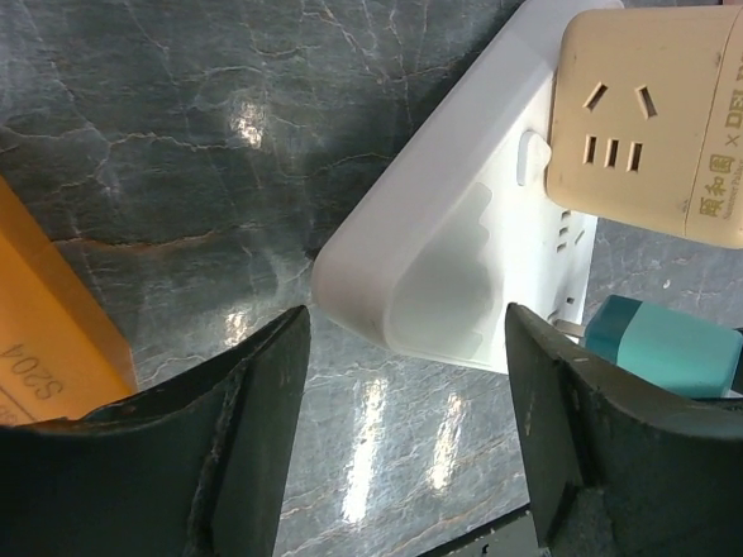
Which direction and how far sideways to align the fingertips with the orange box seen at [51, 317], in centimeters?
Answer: Left by 7.1 centimeters.
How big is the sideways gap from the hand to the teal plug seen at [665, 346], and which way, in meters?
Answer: Right by 0.082 meters.
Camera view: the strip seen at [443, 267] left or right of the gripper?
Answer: Right.
